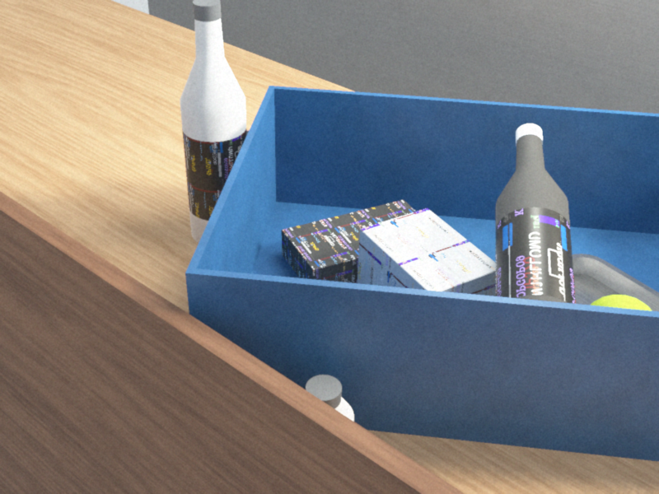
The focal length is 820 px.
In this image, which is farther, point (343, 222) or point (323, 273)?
point (343, 222)

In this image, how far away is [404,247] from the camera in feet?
2.91

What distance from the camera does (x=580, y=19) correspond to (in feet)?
4.74

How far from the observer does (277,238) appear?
1046mm

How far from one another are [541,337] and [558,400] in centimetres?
7.6

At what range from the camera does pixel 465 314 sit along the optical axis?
69.2 centimetres

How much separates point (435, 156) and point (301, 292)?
1.359 ft

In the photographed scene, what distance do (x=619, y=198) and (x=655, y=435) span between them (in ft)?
1.29

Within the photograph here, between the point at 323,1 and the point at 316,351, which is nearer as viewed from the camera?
the point at 316,351

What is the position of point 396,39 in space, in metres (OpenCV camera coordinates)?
(0.142, -0.441, 1.732)

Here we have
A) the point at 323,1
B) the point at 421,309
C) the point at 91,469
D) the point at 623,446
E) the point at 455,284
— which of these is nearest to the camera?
the point at 421,309

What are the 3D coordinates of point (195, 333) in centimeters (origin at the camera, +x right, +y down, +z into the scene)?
(-11.4, 7.4, 69.4)

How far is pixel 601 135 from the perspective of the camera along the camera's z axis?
1005 mm

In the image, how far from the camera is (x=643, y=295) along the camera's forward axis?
0.93 metres

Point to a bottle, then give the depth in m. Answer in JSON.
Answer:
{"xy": [210, 118], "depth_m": 0.927}

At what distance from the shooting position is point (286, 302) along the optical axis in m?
0.71

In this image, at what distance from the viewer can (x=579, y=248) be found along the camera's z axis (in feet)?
3.42

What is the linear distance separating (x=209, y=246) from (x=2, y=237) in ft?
0.89
